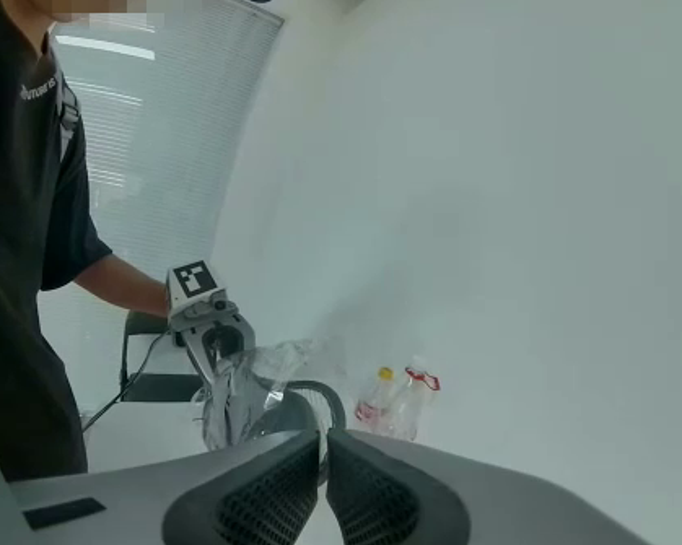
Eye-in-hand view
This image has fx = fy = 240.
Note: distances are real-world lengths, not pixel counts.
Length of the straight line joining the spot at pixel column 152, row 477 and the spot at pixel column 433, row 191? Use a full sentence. distance from the spot at pixel column 152, row 477 to the spot at pixel column 433, row 191 is roughly 55.5 centimetres
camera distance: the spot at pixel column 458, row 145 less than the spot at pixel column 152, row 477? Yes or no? no
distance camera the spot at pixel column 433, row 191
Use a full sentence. Seen from the camera, the spot at pixel column 433, row 191 lies at a depth of 48.9 centimetres.
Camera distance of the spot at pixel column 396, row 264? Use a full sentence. The spot at pixel column 396, row 264 sits 52.8 centimetres from the camera.
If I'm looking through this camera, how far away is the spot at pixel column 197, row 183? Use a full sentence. The spot at pixel column 197, row 183 sits 106.5 centimetres from the camera.
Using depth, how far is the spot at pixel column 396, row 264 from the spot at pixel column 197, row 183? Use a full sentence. The Euclidean distance from the spot at pixel column 396, row 264 to the spot at pixel column 197, row 183 measures 105.0 centimetres.
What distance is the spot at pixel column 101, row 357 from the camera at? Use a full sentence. In camera coordinates, the spot at pixel column 101, row 357 has a depth of 89.6 centimetres.
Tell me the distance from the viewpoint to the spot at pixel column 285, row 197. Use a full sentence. Seen from the camera, the spot at pixel column 285, row 197 lies at a depth of 84.2 centimetres.
